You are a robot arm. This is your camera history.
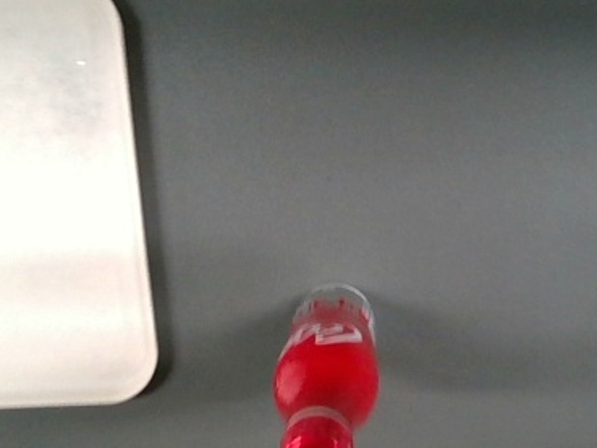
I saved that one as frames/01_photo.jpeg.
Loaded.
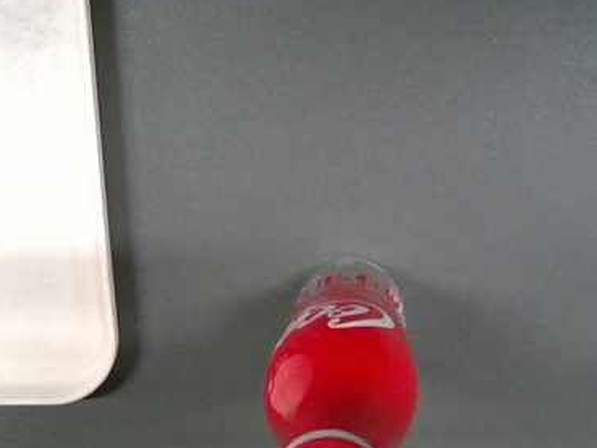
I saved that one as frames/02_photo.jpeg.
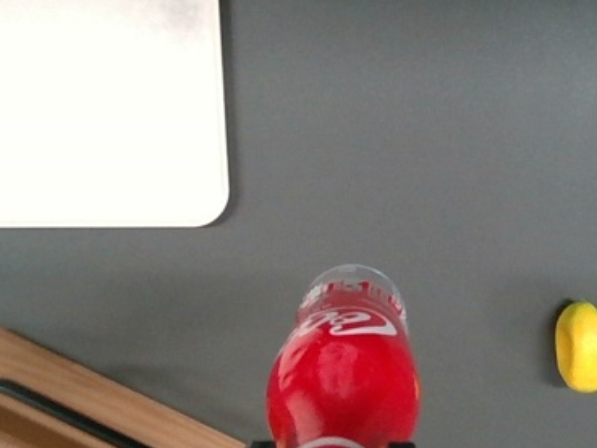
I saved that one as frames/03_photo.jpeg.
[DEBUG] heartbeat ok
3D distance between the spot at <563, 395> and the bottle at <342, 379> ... 0.495 meters
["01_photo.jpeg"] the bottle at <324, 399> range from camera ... 0.264 meters
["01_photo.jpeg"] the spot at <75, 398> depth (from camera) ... 0.425 meters
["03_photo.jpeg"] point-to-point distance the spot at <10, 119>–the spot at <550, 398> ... 0.574 meters
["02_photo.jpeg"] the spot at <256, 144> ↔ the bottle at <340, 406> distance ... 0.166 meters
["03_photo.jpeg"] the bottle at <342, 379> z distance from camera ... 0.179 meters
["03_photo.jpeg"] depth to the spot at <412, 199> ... 0.569 meters
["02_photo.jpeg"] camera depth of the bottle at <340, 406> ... 0.168 meters
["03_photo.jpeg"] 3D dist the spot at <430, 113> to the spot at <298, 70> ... 0.123 meters
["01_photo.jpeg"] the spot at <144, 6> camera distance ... 0.391 meters
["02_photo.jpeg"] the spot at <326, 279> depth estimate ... 0.281 meters
